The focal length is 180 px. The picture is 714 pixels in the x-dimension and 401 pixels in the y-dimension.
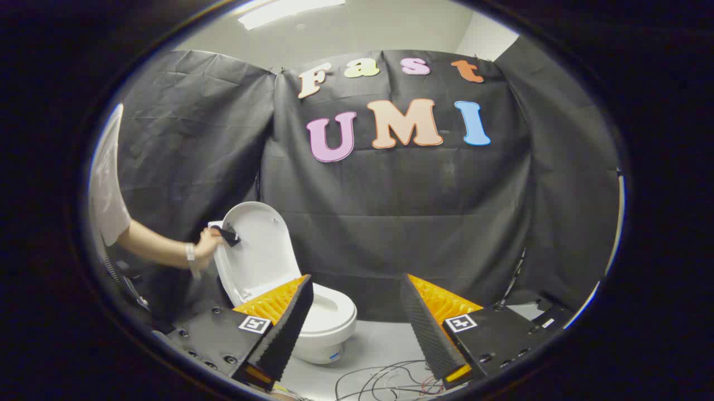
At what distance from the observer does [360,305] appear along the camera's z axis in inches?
37.13

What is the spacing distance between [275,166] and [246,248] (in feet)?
1.925

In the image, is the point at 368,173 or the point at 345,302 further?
the point at 368,173

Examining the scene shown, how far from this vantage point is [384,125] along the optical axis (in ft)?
2.576

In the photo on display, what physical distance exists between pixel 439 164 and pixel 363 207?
430mm

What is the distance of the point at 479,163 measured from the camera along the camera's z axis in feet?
2.345

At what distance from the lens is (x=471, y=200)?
747mm

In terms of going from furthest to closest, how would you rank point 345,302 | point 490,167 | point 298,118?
point 298,118
point 490,167
point 345,302

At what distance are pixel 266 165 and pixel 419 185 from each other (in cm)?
89.1

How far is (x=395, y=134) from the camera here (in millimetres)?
784

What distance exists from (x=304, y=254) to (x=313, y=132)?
79.0cm

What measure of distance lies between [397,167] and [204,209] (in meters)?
0.998

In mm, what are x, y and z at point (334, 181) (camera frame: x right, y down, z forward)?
(-137, -153, 902)

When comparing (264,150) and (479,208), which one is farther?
(264,150)

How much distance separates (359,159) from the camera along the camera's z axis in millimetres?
854

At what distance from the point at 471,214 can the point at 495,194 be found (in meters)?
0.177

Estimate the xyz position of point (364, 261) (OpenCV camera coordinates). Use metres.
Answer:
(0.015, 0.316, 0.899)

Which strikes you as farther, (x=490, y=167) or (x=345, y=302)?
(x=490, y=167)

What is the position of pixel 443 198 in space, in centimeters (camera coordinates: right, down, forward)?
(37.7, -4.9, 78.0)

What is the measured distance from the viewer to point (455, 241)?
783 millimetres

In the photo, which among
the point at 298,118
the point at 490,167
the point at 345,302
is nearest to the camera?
the point at 345,302

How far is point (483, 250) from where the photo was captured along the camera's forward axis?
741mm

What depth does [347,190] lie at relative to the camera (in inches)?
34.94
